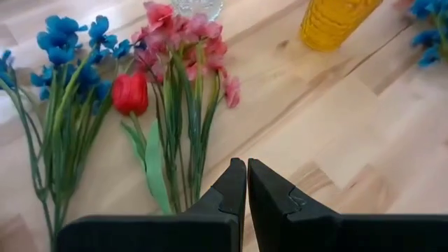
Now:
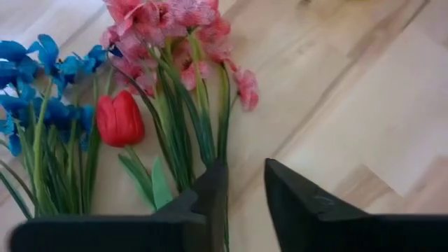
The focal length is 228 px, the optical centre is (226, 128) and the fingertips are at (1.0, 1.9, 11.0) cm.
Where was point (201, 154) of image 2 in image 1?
[189, 128]
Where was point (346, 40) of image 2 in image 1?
[307, 74]
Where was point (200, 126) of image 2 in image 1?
[193, 108]
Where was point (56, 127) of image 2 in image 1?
[77, 89]
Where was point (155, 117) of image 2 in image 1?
[159, 97]
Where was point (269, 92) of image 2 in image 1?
[247, 98]
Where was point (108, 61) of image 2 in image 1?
[131, 53]
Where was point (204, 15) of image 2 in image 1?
[212, 29]
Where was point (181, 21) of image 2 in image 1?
[196, 31]
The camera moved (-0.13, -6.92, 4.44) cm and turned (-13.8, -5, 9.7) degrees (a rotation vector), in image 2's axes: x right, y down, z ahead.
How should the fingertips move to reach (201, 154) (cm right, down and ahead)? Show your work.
Match in image 1: (189, 128)
Lens distortion: small
Corrected for the turn = (189, 128) rotated by (13.8, 5, -9.7) degrees = (204, 77)
Shift in y = 77 − 154 = -77 px
Pixels from centre = 77 − 128 = -51 px
Depth = (focal length × move down − pixels from centre × move ahead) / shift = (228 × (-6.92) − (-51) × 4.44) / (-77) = (-1577.76 − (-226.44)) / (-77) = -1351.32 / (-77) = 17.5 cm
Right of the camera = (x − centre x) × depth / focal length = (201 − 226) × 17.5 / 228 = -1.9 cm
Down from the camera = (y − centre y) × depth / focal length = (154 − 128) × 17.5 / 228 = 2.0 cm
Offset = (right, down, depth) − fingertips = (-1.9, 2.0, 17.5) − (1.0, 1.9, 11.0) = (-2.9, 0.1, 6.5) cm
Between the fingers? no
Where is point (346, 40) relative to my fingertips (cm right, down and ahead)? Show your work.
Match in image 1: (307, 74)
Lens distortion: small
Corrected for the turn = (307, 74) rotated by (13.8, 5, -9.7) degrees = (323, -9)
Shift in y = -9 − 40 = -49 px
Pixels from centre = -9 − 128 = -137 px
Depth = (focal length × move down − pixels from centre × move ahead) / shift = (228 × (-6.92) − (-137) × 4.44) / (-49) = (-1577.76 − (-608.28)) / (-49) = -969.48 / (-49) = 19.8 cm
Right of the camera ≈ 10.6 cm
Down from the camera ≈ -7.7 cm
Offset = (right, down, depth) − fingertips = (10.6, -7.7, 19.8) − (1.0, 1.9, 11.0) = (9.6, -9.6, 8.8) cm
Between the fingers? no
